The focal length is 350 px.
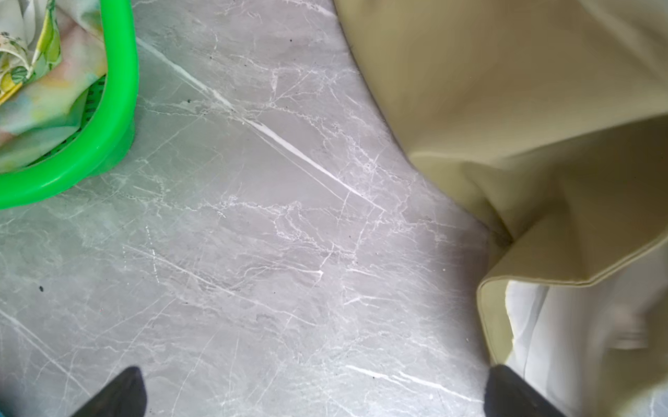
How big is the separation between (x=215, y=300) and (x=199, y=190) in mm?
80

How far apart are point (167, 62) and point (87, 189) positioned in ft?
0.37

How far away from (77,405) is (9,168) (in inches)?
6.32

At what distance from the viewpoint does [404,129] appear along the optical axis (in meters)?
0.29

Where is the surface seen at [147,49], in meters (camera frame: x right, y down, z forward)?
(-0.156, -0.124, 0.279)

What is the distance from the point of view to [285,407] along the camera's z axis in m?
0.26

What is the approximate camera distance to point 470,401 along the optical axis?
280 mm

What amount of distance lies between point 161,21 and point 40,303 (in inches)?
8.81

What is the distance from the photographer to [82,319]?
24.7 centimetres

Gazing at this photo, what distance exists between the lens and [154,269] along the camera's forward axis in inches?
10.16

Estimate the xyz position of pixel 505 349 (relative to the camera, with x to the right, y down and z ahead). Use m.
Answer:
(0.129, 0.099, 0.278)

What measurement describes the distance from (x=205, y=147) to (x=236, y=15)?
4.53 inches

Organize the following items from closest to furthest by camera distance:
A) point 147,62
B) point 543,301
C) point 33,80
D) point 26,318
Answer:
point 33,80 < point 26,318 < point 147,62 < point 543,301

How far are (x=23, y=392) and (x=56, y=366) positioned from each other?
24mm

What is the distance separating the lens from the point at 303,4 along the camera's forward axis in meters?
0.30

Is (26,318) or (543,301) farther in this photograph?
(543,301)

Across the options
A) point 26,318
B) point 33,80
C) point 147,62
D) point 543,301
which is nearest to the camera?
point 33,80

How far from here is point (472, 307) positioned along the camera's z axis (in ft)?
0.95

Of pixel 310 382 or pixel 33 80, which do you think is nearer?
pixel 33 80

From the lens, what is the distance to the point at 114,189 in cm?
26.1

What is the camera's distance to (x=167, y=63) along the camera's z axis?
280mm

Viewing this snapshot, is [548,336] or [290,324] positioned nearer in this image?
[290,324]

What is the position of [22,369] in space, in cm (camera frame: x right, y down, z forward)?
(-21.4, 10.3, 23.7)
